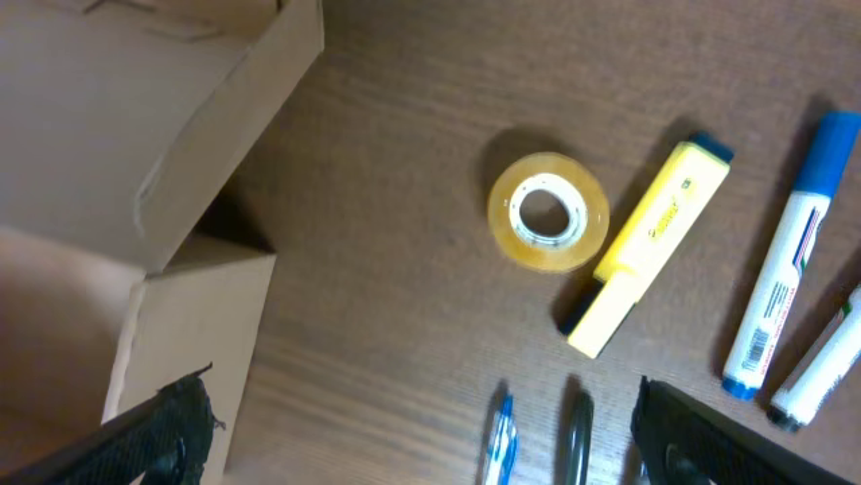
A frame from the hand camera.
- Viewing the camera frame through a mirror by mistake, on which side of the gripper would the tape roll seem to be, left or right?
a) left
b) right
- a
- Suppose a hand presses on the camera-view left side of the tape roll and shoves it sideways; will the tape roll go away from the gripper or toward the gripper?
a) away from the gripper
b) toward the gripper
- a
